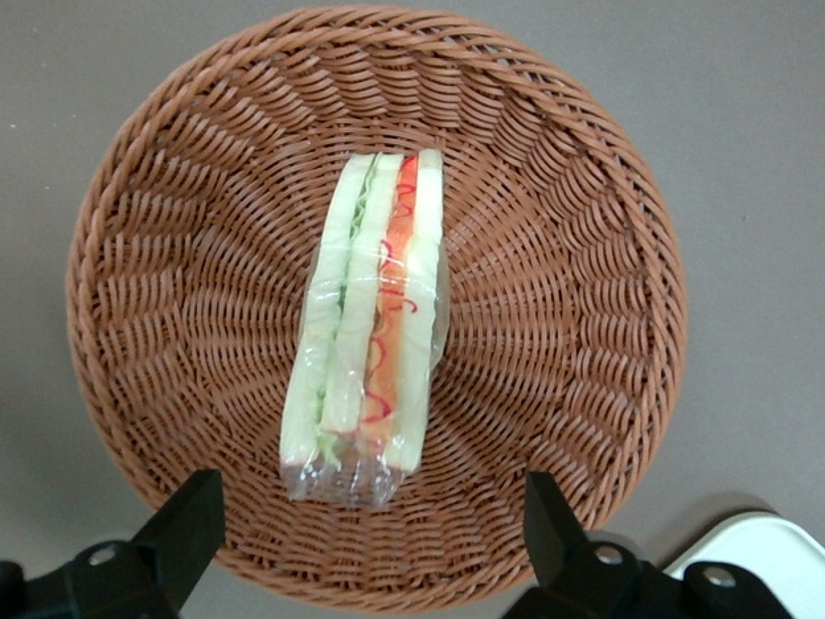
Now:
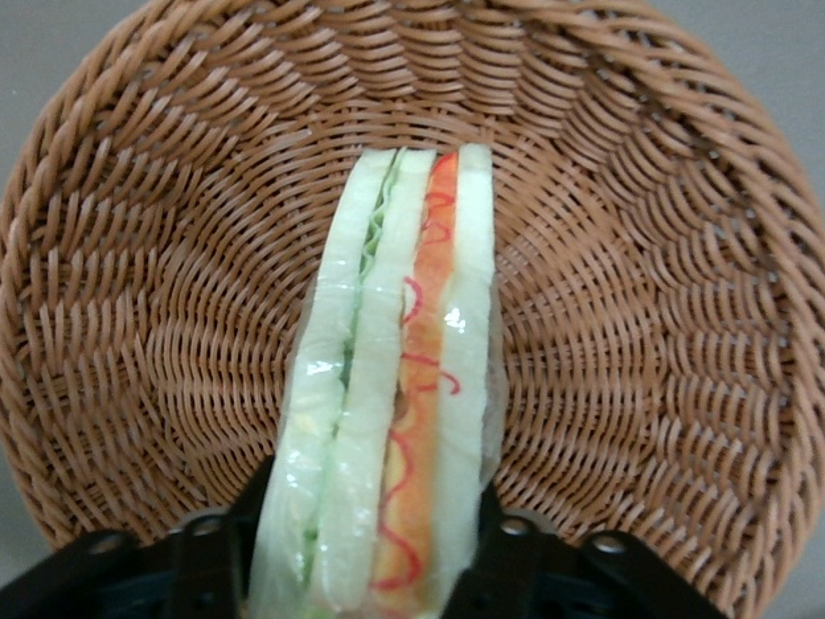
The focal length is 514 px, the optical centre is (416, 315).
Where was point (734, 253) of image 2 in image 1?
[611, 220]
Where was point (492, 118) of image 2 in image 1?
[444, 130]
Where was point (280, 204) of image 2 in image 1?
[288, 196]
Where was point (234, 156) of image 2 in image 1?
[252, 161]
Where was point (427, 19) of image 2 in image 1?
[394, 63]
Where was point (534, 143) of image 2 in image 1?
[475, 147]
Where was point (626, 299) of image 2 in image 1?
[546, 260]
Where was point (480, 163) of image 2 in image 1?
[434, 162]
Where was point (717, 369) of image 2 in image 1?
[610, 307]
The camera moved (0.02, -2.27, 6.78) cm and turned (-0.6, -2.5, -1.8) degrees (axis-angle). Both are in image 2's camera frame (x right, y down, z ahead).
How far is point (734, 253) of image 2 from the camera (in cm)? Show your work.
In image 1: (611, 220)
Lens distortion: small
With the camera's turn undone = (611, 220) rotated by (0.6, 2.5, 1.8) degrees = (641, 219)
Shift in x = 641 - 734 = -93 px
Pixels from centre = 641 - 416 = 225 px
Depth = (focal length * move right - pixels from centre * move ahead) / shift = (514 * 0.02 - 225 * 6.78) / (-93) = (10.28 - 1525.5) / (-93) = -1515.22 / (-93) = 16.3 cm
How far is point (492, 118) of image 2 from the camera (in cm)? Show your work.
In image 1: (444, 130)
Lens distortion: small
With the camera's turn undone = (444, 130) rotated by (0.6, 2.5, 1.8) degrees = (473, 125)
Shift in x = 473 - 492 = -19 px
Pixels from centre = 473 - 416 = 57 px
Depth = (focal length * move right - pixels from centre * move ahead) / shift = (514 * 0.02 - 57 * 6.78) / (-19) = (10.28 - 386.46) / (-19) = -376.18 / (-19) = 19.8 cm
